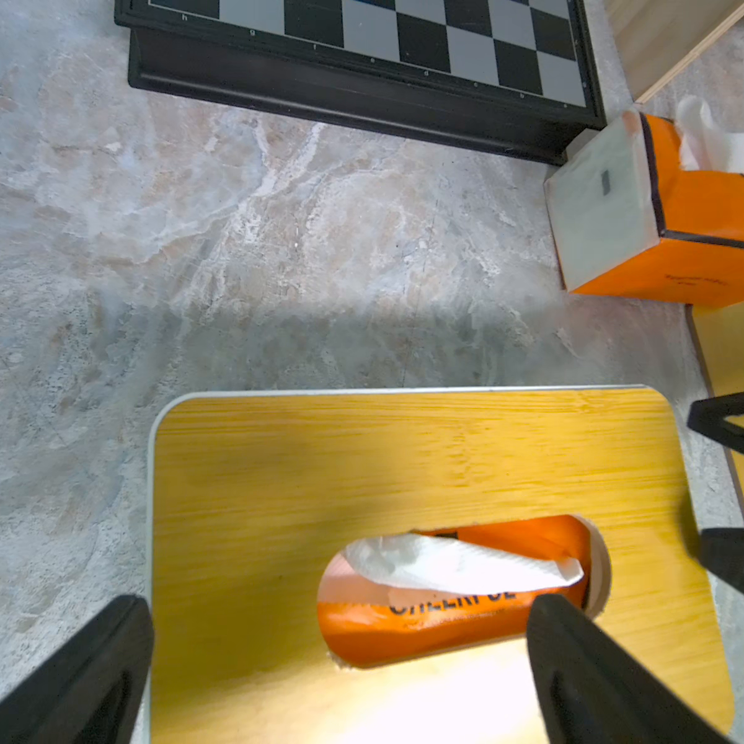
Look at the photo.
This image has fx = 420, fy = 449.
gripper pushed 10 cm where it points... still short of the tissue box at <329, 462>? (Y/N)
N.
